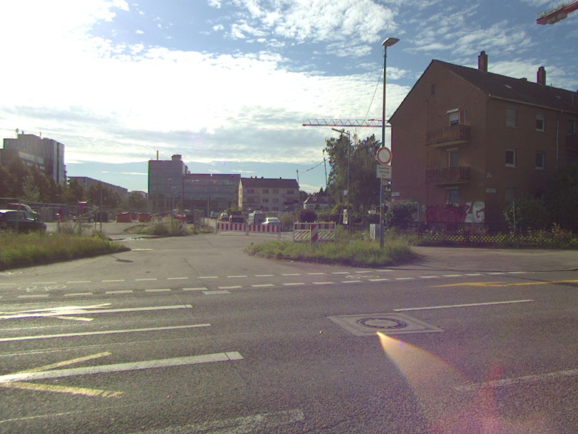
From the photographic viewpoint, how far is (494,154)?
3227 cm

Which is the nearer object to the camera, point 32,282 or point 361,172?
point 32,282

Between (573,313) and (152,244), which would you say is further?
(152,244)

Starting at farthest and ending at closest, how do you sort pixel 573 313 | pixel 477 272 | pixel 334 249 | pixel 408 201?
pixel 408 201, pixel 334 249, pixel 477 272, pixel 573 313

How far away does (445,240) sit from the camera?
22.8 metres

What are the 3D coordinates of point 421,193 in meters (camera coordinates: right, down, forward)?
(10.48, -1.80, 36.38)

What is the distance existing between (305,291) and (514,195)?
29.6 metres

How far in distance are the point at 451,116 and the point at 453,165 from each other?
412 centimetres

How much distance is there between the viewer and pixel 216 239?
2575 centimetres

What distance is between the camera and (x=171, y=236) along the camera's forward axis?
29.0 meters

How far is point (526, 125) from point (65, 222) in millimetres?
32334

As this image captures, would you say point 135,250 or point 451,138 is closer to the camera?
point 135,250

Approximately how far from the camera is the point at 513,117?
109 ft

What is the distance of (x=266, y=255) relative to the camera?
55.0 feet

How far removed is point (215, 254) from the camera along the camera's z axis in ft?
56.5

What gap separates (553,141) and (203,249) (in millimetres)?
29788

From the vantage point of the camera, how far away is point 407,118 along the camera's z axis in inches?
1480

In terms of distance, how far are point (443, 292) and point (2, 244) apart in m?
12.4

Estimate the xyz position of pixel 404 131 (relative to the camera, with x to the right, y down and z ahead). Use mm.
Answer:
(9584, -6835, 37963)

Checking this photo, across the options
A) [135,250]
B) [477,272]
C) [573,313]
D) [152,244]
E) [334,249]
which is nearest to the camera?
[573,313]

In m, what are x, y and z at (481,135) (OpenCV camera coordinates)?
(13.25, -5.41, 31.70)

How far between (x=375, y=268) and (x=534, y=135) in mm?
27932

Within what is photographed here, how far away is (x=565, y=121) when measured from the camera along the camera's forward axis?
3865 centimetres
